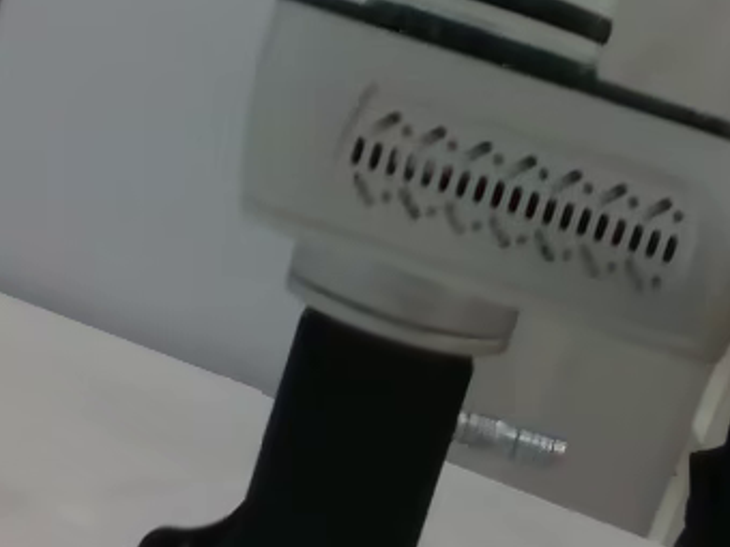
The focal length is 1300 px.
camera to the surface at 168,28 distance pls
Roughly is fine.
about 36 in
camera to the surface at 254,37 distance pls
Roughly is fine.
about 36 in
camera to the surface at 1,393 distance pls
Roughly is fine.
about 31 in
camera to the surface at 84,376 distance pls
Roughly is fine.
about 34 in
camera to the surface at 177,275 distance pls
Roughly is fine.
about 38 in
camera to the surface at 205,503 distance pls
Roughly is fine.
about 29 in
